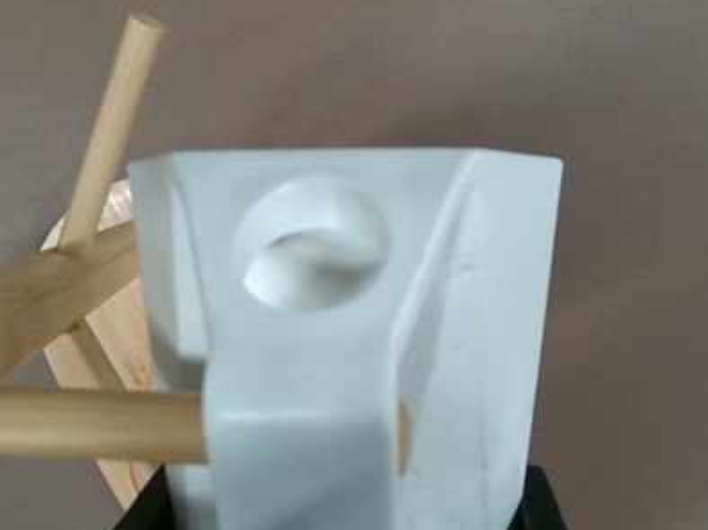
Guess how far the cup seen at <477, 304> is from the lens.
[A] 0.111m
[B] 0.198m
[C] 0.353m
[D] 0.062m
Answer: A
I need to know: is the spot at pixel <482, 108> nearer the camera than the thin peg seen at <31, 423> is?
[A] Yes
[B] No
Answer: B
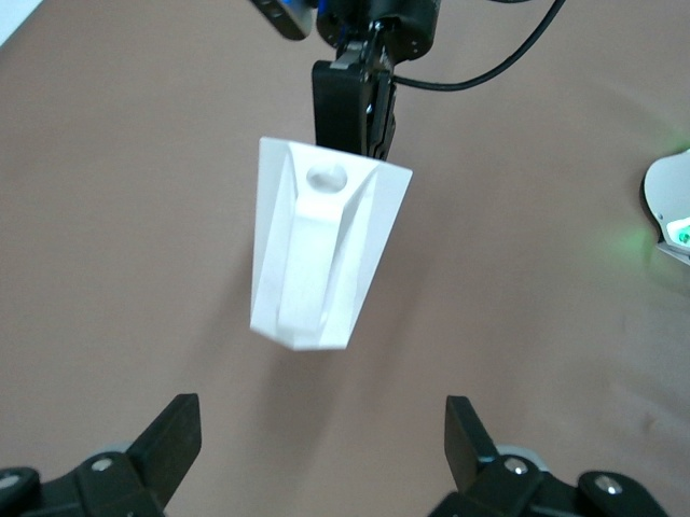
Guess how far the spot at pixel <204, 301> is from the lens.
[A] 0.525m
[B] 0.341m
Answer: A
I need to know: is the cup seen at <322, 259> nearer the camera than the spot at pixel <461, 249> is?
[A] No
[B] Yes
Answer: B
